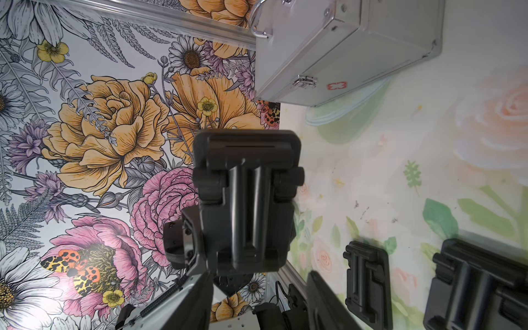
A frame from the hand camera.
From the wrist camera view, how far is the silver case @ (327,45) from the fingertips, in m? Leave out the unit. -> 0.236
